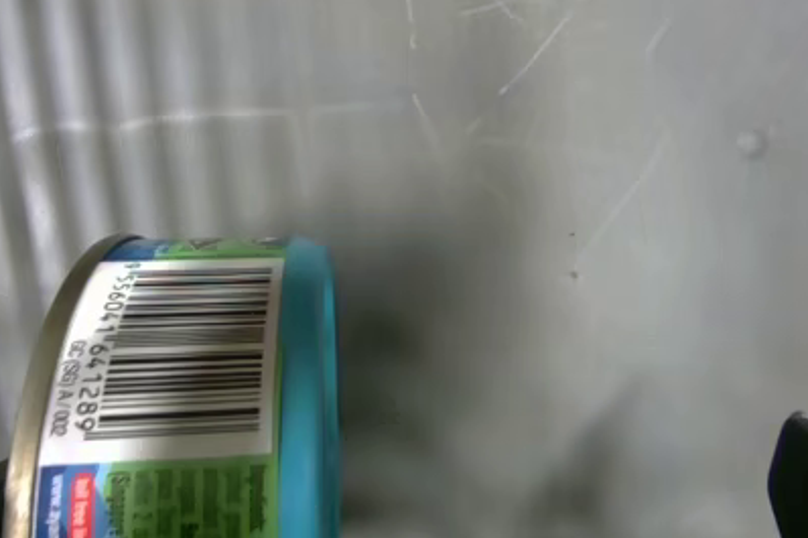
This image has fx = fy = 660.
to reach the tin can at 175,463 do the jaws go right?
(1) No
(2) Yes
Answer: 1
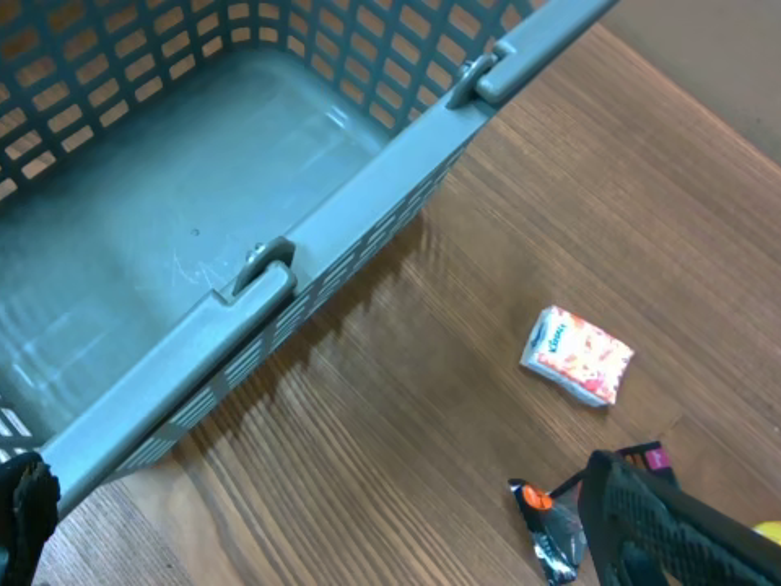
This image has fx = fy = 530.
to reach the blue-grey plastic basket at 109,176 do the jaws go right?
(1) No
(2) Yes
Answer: 1
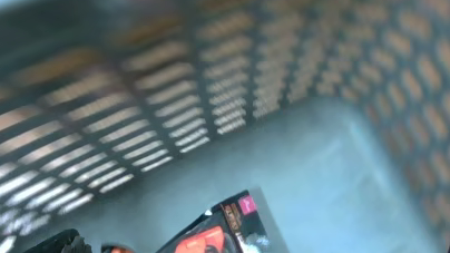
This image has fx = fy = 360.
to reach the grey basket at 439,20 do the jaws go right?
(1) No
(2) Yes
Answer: 2
